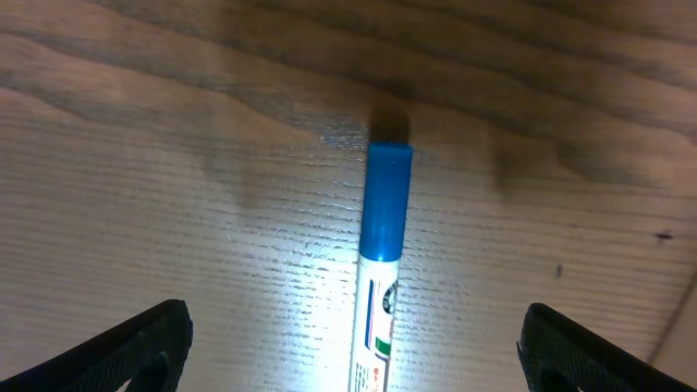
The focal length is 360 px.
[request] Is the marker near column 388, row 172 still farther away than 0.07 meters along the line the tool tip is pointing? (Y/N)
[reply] N
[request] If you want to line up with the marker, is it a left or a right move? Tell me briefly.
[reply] Right.
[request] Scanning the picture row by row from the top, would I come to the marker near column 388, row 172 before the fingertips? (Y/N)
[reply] Y.
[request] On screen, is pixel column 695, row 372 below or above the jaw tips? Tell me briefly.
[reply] In the 2D image, pixel column 695, row 372 is below the jaw tips.
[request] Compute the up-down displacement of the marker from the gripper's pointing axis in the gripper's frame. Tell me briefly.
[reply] Target offset 0.030 meters up.
